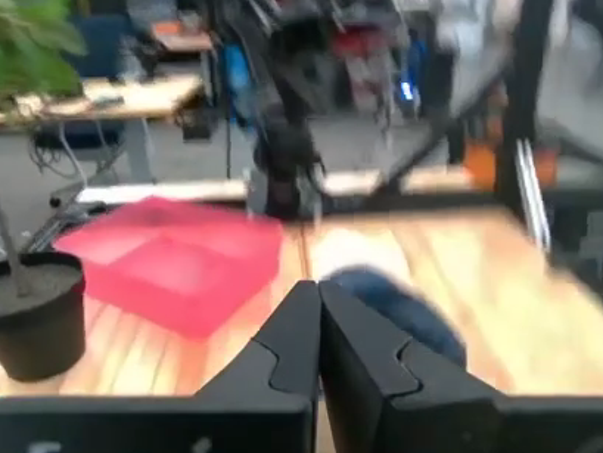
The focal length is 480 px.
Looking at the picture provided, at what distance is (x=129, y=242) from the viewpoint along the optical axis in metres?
0.738

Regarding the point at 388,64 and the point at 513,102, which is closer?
the point at 388,64

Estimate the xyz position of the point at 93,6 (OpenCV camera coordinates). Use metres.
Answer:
(-2.072, -2.185, 4.589)

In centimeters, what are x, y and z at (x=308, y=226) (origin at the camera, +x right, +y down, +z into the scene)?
(1.0, 0.0, 79.5)

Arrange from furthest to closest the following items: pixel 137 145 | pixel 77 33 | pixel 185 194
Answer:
pixel 137 145 → pixel 185 194 → pixel 77 33

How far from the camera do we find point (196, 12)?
4734mm

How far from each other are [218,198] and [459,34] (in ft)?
12.526

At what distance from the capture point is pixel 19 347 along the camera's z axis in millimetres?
449

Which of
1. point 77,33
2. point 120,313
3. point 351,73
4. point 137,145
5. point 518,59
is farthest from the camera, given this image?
point 137,145

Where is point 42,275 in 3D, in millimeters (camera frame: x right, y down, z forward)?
(-285, 53, 507)

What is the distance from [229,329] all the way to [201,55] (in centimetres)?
444.3

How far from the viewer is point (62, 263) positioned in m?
0.524

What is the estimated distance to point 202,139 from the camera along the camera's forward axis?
2.303 m

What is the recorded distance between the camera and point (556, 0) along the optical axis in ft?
2.203

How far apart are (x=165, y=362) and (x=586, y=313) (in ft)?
1.597

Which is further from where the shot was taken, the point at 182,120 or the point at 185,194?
the point at 182,120

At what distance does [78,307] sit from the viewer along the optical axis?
19.10 inches

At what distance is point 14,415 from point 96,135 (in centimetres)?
316.4

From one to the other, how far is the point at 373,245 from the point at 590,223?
380mm

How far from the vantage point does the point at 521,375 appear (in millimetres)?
489

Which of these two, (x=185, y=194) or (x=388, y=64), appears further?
(x=185, y=194)

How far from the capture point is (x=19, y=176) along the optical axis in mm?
3486

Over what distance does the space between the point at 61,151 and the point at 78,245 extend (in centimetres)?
246.5
